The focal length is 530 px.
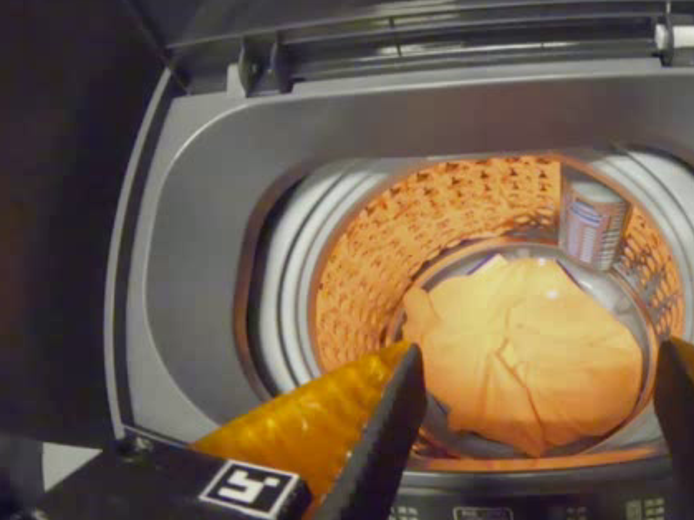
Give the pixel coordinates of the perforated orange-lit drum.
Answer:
(434, 227)

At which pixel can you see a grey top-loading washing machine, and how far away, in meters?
[507, 120], 0.252 meters

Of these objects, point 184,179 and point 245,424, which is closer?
point 245,424

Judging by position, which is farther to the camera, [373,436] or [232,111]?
[232,111]

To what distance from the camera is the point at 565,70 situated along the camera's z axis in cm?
21.8

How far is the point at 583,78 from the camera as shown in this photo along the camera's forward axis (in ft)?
0.703

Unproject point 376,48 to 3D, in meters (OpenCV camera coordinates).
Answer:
(0.011, -0.126, 0.264)

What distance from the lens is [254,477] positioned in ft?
0.296

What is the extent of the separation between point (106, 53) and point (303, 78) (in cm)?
14.5

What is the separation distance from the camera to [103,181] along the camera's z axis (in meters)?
0.321

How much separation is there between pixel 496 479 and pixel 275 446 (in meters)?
0.110

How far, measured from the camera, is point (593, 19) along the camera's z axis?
211mm

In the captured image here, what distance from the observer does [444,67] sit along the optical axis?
0.252m

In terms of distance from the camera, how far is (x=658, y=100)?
211 mm

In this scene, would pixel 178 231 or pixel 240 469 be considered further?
pixel 178 231

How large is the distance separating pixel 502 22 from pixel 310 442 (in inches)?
9.02

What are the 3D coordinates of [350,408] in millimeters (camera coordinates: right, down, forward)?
(-2, 42, 129)

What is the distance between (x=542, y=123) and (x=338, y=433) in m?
0.208

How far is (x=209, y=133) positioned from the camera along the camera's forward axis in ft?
0.978
